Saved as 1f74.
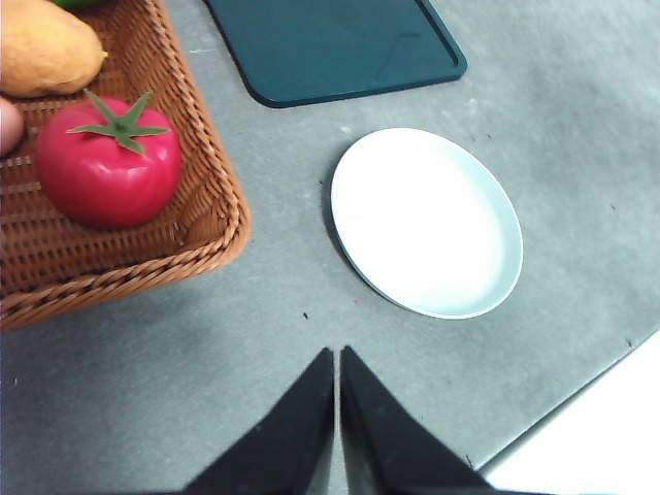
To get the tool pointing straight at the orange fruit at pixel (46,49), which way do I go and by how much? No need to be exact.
186mm to the left, then 85mm up
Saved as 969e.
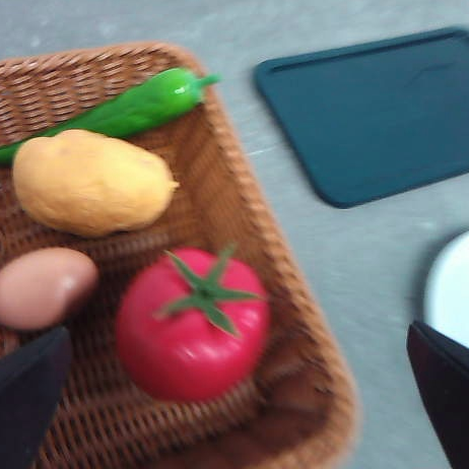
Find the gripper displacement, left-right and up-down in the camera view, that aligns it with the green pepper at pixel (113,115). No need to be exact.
88mm to the left, then 31mm up
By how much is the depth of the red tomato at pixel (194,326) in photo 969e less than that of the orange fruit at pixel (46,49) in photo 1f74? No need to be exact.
78mm
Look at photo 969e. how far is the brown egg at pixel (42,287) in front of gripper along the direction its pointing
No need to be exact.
around 121mm
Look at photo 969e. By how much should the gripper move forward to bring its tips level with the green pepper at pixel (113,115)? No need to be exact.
around 217mm
